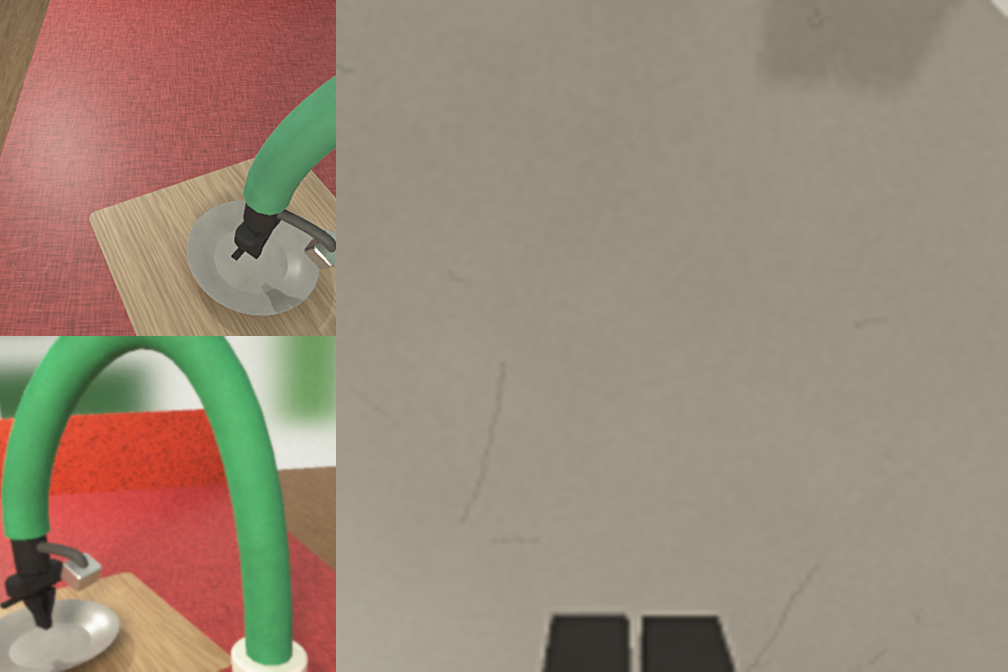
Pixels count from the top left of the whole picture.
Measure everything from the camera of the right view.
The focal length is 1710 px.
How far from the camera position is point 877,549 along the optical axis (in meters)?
0.14

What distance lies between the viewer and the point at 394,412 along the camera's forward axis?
0.14m

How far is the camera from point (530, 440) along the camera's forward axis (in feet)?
0.46

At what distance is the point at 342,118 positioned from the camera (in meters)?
0.12
